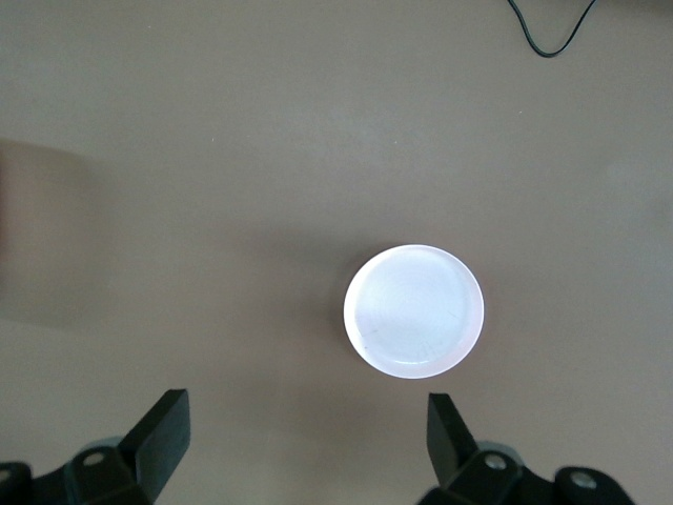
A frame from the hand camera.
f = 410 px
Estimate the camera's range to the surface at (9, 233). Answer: 58.1 cm
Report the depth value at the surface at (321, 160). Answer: 53.7 cm
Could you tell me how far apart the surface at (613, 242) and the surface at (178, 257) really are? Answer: 58.9 cm
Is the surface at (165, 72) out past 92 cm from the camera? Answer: no
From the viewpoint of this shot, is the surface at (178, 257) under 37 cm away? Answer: no
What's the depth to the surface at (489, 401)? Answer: 57.7 cm
